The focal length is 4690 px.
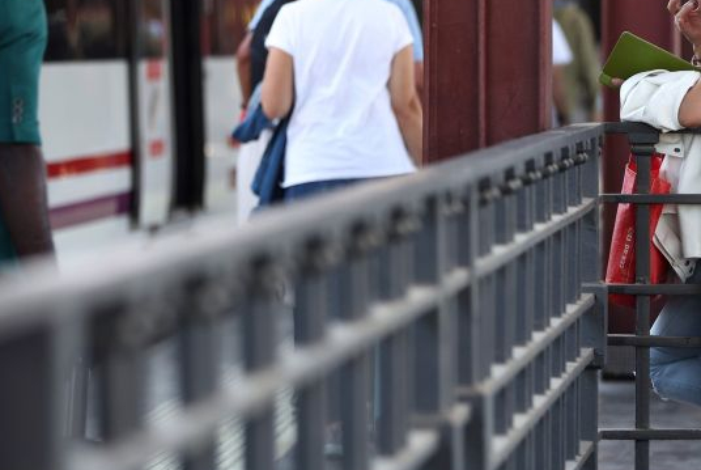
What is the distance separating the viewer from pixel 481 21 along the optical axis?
38.0ft

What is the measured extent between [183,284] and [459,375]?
313 cm

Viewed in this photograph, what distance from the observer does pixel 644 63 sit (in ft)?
37.8

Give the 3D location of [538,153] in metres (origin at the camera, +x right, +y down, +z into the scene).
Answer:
(0.35, -0.15, 8.85)

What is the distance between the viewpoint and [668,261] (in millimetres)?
11676

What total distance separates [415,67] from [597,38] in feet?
158

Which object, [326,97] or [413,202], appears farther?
[326,97]

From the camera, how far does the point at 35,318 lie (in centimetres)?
325

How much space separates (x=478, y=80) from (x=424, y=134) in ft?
1.91

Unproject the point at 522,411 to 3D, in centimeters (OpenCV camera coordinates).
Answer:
(32, 33, 867)

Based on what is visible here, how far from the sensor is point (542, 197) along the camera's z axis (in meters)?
9.39

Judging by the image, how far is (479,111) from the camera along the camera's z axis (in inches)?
461

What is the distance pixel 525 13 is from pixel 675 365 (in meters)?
0.98

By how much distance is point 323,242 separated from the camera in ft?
16.5

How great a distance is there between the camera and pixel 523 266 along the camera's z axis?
28.8 ft

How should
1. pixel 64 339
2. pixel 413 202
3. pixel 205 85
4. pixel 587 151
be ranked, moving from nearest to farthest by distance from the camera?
pixel 64 339, pixel 413 202, pixel 587 151, pixel 205 85

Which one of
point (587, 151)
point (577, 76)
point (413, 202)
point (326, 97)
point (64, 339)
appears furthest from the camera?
point (577, 76)

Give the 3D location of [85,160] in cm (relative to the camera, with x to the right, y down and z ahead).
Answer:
(-130, -37, 2303)

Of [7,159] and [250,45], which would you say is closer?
[7,159]

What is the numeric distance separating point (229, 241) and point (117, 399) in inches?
18.9

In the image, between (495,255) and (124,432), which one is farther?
(495,255)

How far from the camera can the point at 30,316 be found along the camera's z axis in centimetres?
322

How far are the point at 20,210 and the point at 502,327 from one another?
3.71 ft
